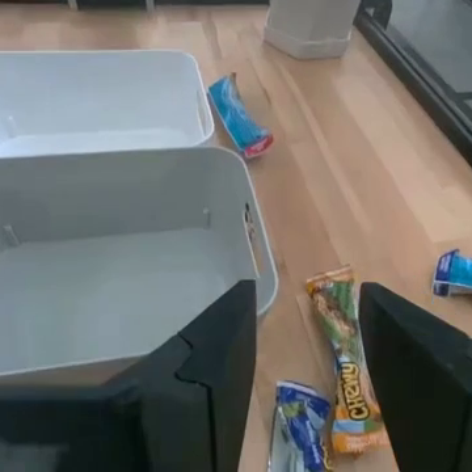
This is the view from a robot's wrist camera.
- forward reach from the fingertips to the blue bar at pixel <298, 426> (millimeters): 97
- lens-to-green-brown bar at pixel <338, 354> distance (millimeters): 284
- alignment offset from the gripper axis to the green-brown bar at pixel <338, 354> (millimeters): right: 39 and down: 120
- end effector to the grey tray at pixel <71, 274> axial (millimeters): 185
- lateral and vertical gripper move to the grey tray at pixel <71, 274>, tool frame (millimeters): left: 154 and down: 82
